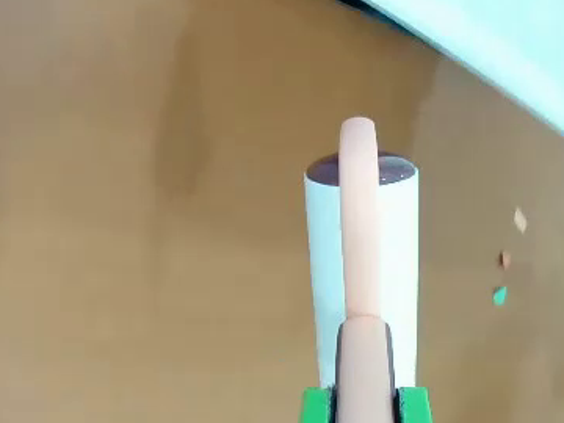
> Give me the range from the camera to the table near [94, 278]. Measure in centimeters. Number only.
42.2
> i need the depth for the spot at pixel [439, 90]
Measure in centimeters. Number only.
64.0
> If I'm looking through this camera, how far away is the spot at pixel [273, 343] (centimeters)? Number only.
50.8
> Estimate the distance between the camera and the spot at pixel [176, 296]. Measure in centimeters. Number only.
45.9
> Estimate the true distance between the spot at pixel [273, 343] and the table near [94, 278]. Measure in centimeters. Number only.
17.6
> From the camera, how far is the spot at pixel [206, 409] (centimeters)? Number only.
46.8
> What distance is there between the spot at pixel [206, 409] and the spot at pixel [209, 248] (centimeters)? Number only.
13.9
